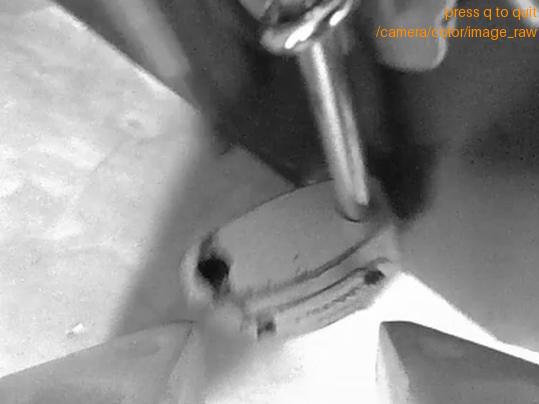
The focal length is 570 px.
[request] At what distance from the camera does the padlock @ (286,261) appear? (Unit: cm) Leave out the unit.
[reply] 8.3
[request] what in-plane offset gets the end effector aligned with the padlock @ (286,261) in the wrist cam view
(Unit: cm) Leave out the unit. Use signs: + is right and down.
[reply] +0.0, -1.6
